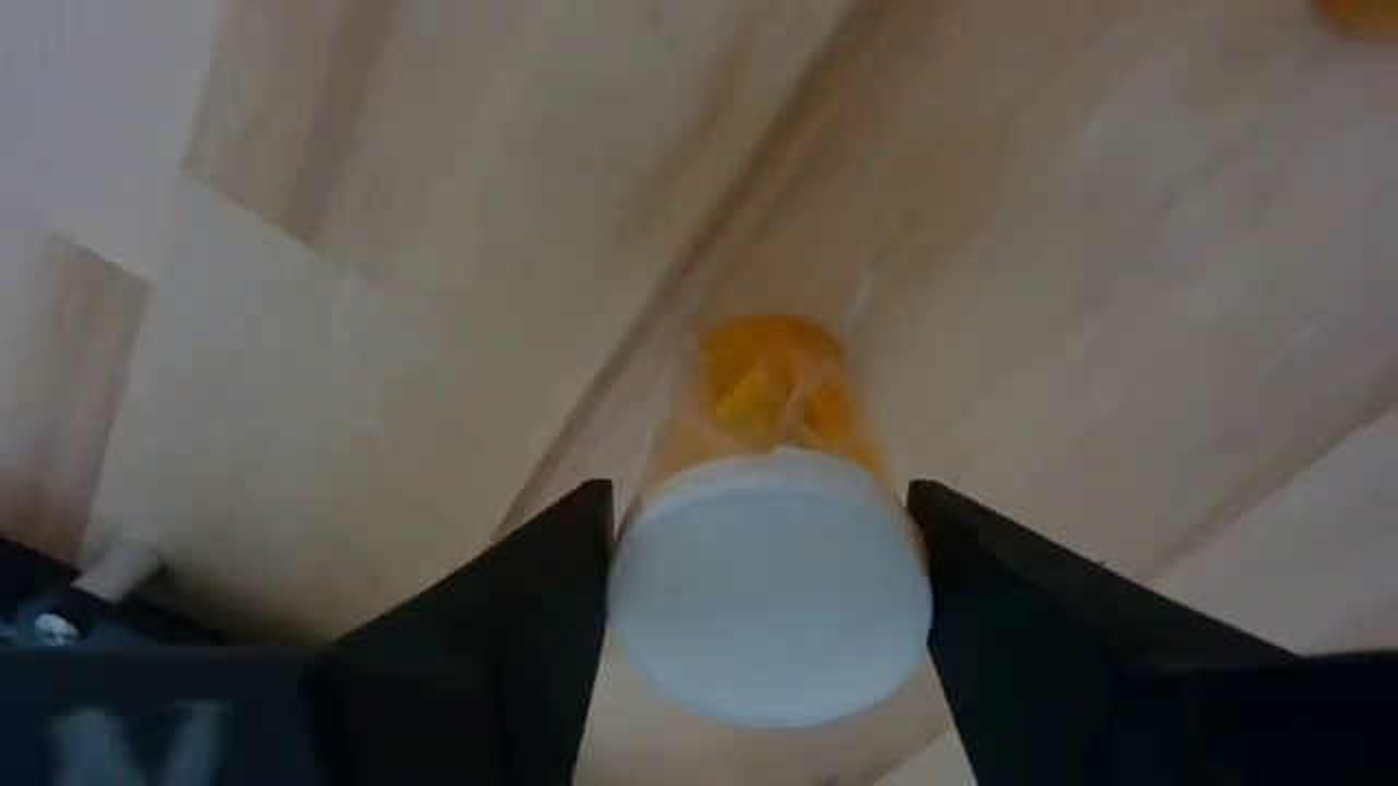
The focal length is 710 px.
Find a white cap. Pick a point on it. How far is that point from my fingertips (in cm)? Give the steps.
Where the fingertips would meet: at (769, 524), depth ≈ 11.0 cm
White cap: at (769, 592), depth ≈ 9.5 cm
Ahead = object depth - fingertip depth = 9.5 - 11.0 = -1.5 cm
Right of the fingertips ≈ -0.1 cm
Down from the fingertips ≈ 0.7 cm
Straight-line distance = √(ahead² + right² + down²) = √((-1.5)² + (-0.1)² + 0.7²) = 1.7 cm
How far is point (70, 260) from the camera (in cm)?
15.4
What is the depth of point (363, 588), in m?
0.195
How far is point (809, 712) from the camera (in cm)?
10.1
